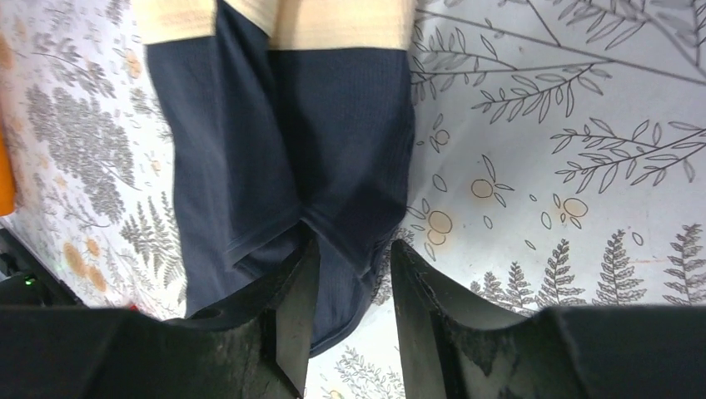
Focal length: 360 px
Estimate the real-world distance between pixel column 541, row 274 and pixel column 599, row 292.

about 2.1 centimeters

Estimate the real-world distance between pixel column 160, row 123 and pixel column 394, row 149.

about 17.0 centimeters

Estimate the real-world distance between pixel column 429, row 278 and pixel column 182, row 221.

about 19.1 centimeters

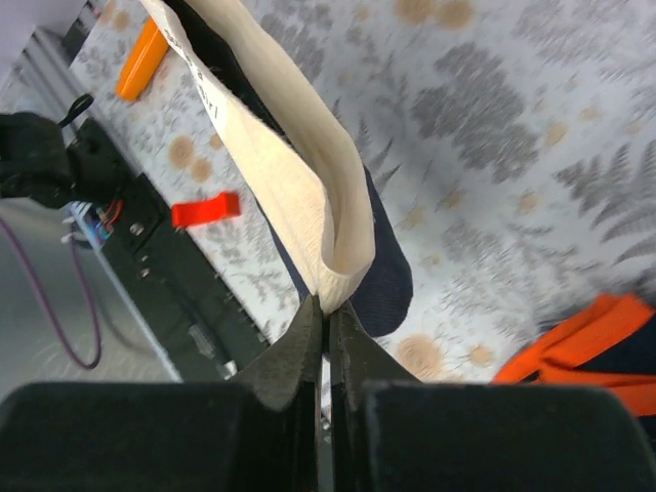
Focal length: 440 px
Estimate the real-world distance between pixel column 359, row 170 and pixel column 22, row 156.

about 43.3 centimeters

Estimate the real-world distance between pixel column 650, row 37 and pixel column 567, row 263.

about 18.0 centimeters

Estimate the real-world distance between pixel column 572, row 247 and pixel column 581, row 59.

about 14.9 centimeters

